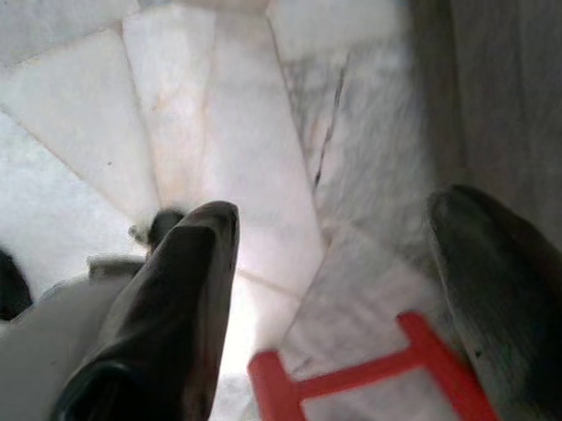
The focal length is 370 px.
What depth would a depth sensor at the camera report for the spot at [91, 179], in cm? 60.4 cm
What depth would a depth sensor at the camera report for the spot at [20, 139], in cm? 58.4 cm
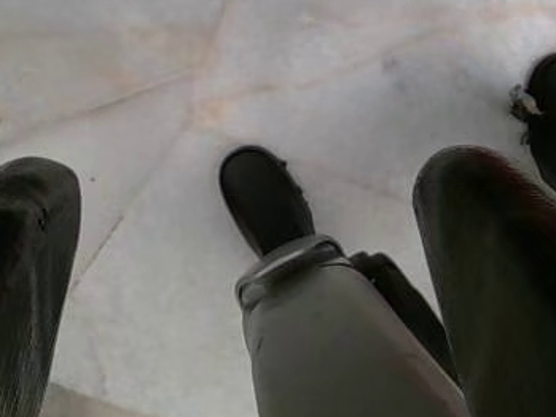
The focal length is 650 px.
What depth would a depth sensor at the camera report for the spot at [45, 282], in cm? 8.0 cm
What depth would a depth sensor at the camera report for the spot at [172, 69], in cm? 63.1 cm
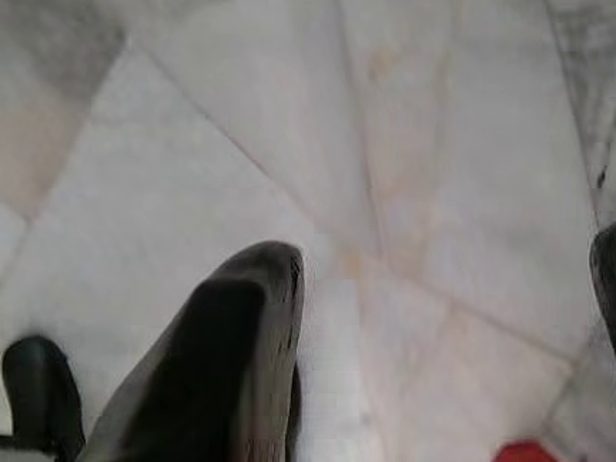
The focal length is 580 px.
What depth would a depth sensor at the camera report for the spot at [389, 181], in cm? 67.0 cm
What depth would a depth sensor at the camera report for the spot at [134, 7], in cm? 68.2 cm
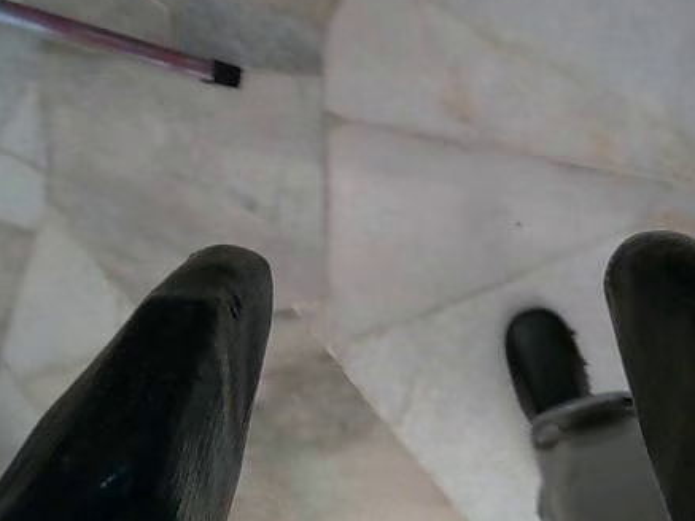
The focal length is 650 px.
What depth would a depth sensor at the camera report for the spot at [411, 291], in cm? 65.5 cm
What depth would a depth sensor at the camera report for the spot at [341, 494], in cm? 69.1 cm
